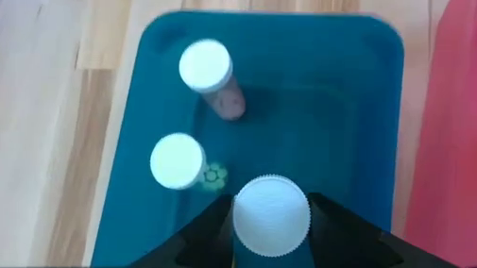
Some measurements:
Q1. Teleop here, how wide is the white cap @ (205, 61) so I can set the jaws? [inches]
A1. I'd say 1.0in.

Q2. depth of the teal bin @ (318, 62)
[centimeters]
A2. Its depth is about 17.4cm.

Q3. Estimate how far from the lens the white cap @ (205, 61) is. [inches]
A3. It's 6.0in away.

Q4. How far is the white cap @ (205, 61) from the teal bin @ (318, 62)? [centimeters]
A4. Around 6.6cm.

